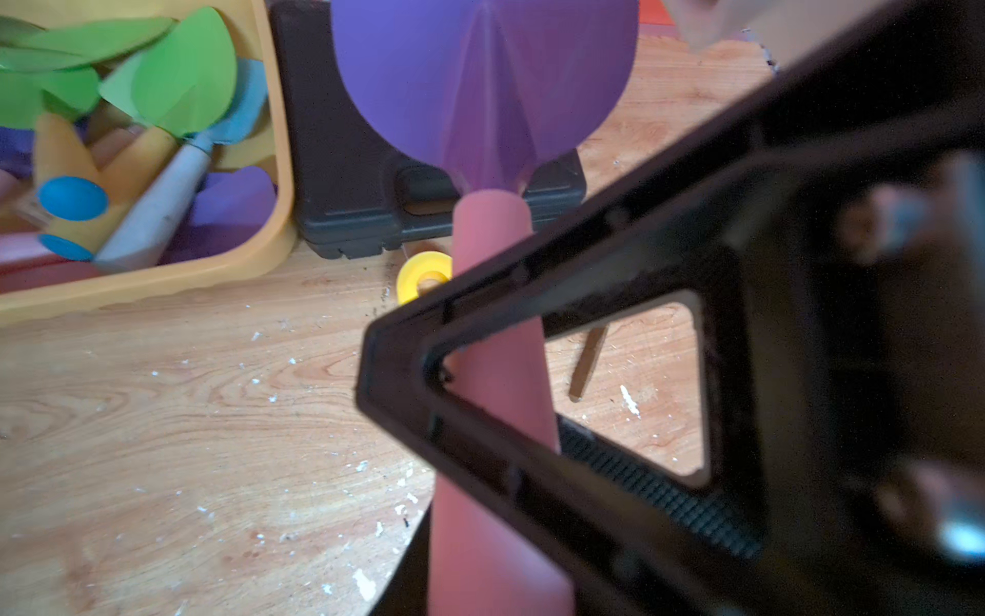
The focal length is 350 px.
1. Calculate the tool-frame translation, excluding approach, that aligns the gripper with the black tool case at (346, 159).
4.3 inches left, 2.3 inches up
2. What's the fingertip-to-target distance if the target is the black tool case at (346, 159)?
9.3 inches
